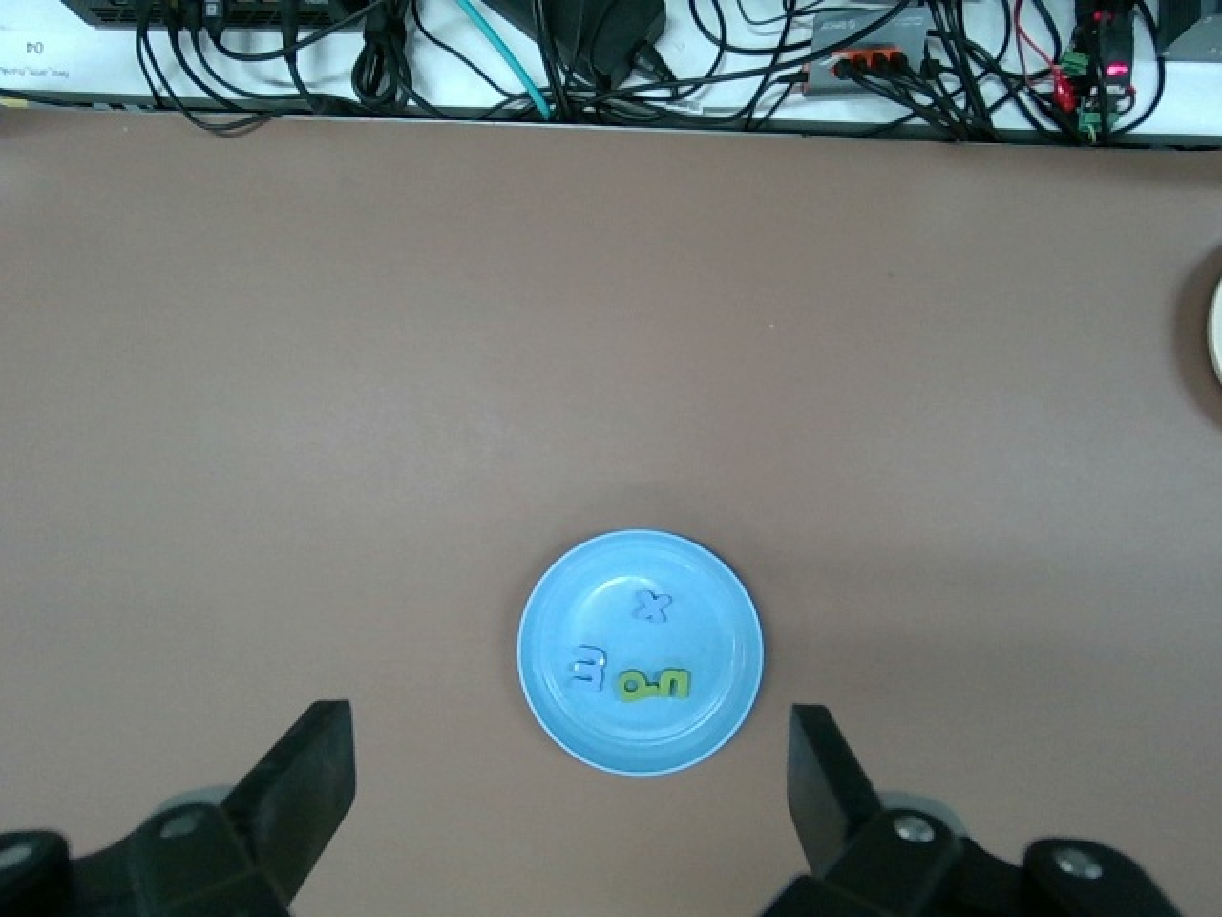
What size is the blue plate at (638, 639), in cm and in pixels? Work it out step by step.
Physical size ≈ 20.0 cm
Edge pixels: (518, 653), (762, 653)
Size in pixels = 762 - 518 = 244 px
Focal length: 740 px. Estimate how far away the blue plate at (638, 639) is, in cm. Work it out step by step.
Depth = focal length · physical size / size in pixels = 740 · 20.0 / 244 = 60.7 cm
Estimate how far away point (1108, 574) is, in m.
0.61
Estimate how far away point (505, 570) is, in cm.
63.5
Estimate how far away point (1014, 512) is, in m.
0.62
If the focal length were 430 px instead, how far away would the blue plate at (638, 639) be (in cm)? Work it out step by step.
Depth = focal length · physical size / size in pixels = 430 · 20.0 / 244 = 35.2 cm
